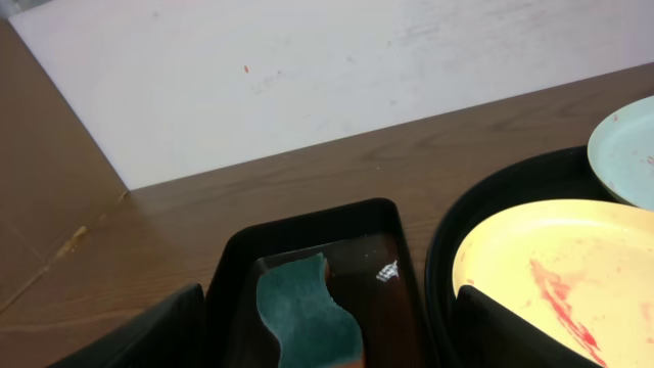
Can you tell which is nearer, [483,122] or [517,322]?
[517,322]

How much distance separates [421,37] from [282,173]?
307 mm

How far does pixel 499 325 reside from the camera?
7.1cm

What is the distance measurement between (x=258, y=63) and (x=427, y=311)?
45.1 cm

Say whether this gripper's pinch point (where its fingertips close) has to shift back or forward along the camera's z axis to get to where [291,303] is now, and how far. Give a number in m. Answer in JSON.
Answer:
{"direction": "forward", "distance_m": 0.186}

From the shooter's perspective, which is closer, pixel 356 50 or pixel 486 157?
pixel 486 157

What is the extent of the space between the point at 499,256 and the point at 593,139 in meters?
0.17

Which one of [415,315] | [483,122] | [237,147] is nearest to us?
[415,315]

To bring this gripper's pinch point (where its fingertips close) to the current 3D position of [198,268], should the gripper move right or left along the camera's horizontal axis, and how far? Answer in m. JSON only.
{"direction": "left", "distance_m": 0.159}

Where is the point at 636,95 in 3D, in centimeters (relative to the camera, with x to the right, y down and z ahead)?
(42.3, -12.3, 45.4)

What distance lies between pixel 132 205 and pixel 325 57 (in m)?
0.45

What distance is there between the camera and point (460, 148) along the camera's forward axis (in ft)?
1.52

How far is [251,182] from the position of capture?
1.830ft

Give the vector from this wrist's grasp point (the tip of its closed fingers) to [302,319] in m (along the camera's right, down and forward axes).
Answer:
(-0.020, 0.075, 0.171)

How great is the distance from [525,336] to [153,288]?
42.4 centimetres

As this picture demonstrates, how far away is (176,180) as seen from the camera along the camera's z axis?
2.166 feet

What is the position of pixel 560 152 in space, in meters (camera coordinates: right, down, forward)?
(0.257, -0.036, 0.366)

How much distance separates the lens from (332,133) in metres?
0.60

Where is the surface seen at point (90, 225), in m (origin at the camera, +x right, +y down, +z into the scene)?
(-0.423, 0.072, 0.582)

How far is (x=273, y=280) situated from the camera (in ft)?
1.01

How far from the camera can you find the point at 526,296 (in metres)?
0.25

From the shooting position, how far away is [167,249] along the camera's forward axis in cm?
45.8

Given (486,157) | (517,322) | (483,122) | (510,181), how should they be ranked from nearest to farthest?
1. (517,322)
2. (510,181)
3. (486,157)
4. (483,122)

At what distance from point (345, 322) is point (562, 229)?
20.9cm

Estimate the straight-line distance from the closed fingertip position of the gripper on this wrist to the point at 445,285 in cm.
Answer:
20.8

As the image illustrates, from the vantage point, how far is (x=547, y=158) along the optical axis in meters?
0.36

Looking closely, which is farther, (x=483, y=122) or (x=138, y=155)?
(x=138, y=155)
